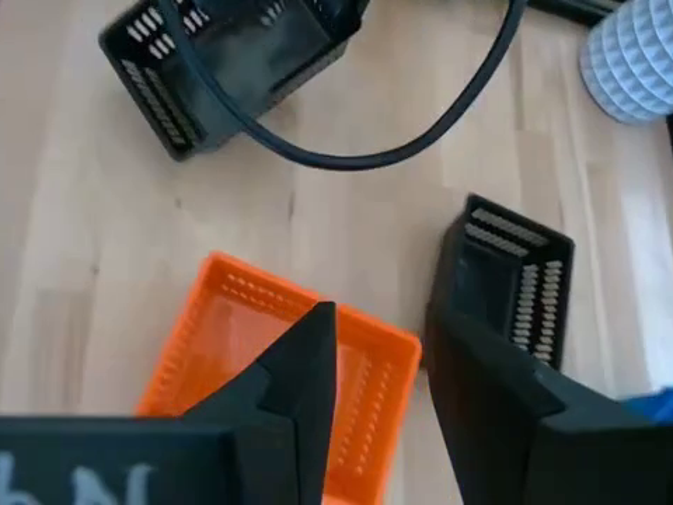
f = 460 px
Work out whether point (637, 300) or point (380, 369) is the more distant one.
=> Point (637, 300)
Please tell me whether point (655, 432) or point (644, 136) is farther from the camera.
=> Point (644, 136)
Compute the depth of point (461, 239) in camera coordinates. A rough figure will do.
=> Roughly 37 cm
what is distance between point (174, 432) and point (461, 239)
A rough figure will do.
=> Roughly 36 cm
